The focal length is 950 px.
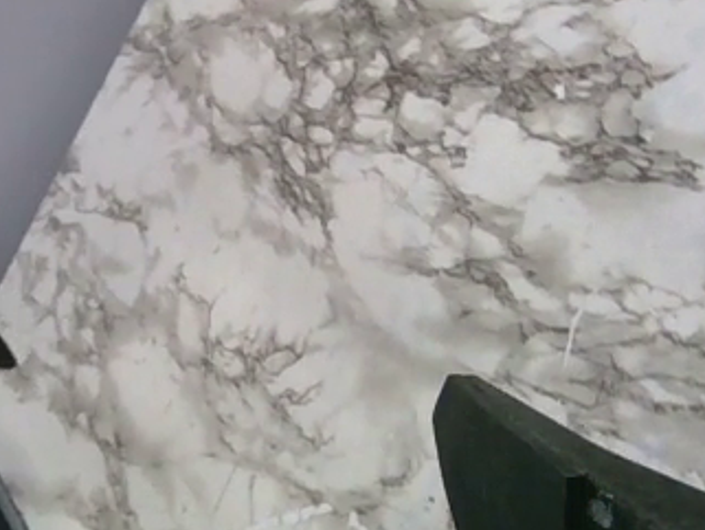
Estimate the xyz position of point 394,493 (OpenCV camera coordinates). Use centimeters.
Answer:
(1.8, 10.5, 44.7)

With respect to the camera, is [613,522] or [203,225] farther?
[203,225]

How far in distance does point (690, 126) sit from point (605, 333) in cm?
9.1

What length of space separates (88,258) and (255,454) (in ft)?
0.91

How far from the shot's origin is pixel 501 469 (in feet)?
0.41

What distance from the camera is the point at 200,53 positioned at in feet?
2.33

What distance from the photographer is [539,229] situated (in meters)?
0.45

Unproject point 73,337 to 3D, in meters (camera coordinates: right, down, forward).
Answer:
(-0.211, 0.055, 0.697)

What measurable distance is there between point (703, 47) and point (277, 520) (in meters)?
0.29

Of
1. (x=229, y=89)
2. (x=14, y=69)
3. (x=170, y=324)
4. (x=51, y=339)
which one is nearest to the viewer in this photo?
(x=170, y=324)

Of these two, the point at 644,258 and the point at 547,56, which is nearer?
the point at 644,258

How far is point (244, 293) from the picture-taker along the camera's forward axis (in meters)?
0.57

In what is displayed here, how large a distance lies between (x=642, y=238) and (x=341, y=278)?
16.7 centimetres

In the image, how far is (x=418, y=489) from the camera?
1.443 ft

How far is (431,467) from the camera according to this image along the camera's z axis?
0.44 meters

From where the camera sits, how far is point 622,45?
17.76 inches

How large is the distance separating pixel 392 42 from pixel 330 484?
255 millimetres

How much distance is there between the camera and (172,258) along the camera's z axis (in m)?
0.64

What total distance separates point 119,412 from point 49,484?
8.6 centimetres

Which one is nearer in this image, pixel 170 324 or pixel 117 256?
pixel 170 324

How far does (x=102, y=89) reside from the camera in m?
0.81

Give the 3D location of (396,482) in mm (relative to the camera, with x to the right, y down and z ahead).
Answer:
(19, 101, 448)

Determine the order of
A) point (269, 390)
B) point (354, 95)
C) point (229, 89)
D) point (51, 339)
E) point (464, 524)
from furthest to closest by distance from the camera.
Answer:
point (51, 339) > point (229, 89) > point (354, 95) > point (269, 390) > point (464, 524)
